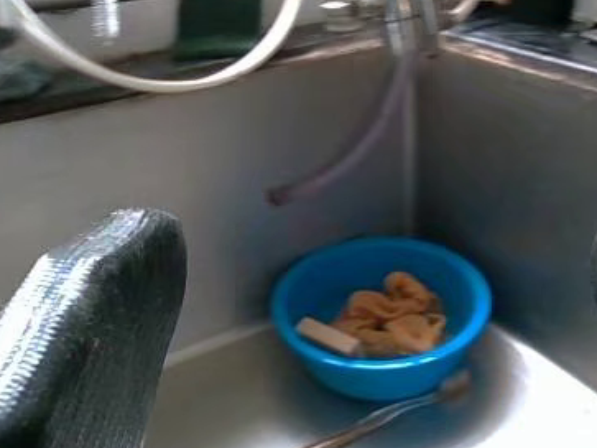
Can you tell how far the spoon located at column 364, row 424 is from the camera in millimetres? No need to be exact. Digits only. 470
Could you work out the distance between the surface at column 523, row 350 and the surface at column 41, row 93 in millimetres? No need to be exact. Digits only. 395
Is the surface at column 523, row 350 set back farther from the camera than the surface at column 41, row 93? Return a boolean. True
distance from camera to the surface at column 485, row 285 in millimetres? No need to be exact. Digits only. 505
Distance, the spoon located at column 364, row 424 to the surface at column 329, row 183 in millimetres? No need to be exact. Digits only. 196
Now find how far the surface at column 541, row 376 is from the surface at column 485, row 285. [millimetres] No need to be exact. Digits only. 79
